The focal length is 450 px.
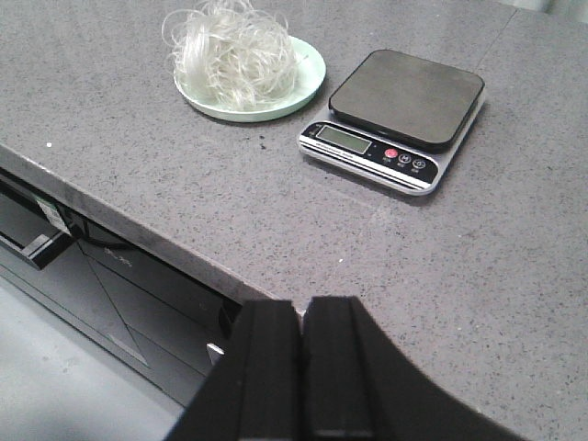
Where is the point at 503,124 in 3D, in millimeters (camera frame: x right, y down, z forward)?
(239, -96, 512)

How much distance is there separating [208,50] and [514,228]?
0.360m

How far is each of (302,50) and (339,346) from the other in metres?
0.553

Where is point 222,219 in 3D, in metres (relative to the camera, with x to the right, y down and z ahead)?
(-0.064, 0.009, 0.420)

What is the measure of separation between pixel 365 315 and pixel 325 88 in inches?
19.31

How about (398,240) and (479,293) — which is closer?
(479,293)

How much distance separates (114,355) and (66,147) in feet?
2.936

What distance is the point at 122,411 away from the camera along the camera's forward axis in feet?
3.715

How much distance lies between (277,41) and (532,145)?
30.4cm

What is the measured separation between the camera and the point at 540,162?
470 millimetres

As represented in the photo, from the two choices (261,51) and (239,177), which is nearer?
(239,177)

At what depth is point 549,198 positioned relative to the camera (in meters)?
0.436

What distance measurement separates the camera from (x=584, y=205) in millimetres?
431

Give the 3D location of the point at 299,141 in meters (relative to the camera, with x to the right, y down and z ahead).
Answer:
(0.008, -0.070, 0.461)

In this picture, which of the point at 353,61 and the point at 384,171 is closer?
the point at 384,171

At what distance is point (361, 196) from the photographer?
438mm

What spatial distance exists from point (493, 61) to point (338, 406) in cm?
63.0

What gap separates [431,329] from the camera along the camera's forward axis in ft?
1.134

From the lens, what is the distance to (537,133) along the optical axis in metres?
0.501

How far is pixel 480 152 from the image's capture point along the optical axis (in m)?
0.480

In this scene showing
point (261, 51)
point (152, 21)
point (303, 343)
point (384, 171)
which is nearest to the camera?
point (303, 343)

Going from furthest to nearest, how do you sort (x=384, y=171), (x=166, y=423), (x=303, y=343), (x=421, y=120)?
(x=166, y=423) → (x=421, y=120) → (x=384, y=171) → (x=303, y=343)

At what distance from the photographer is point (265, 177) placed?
0.456m
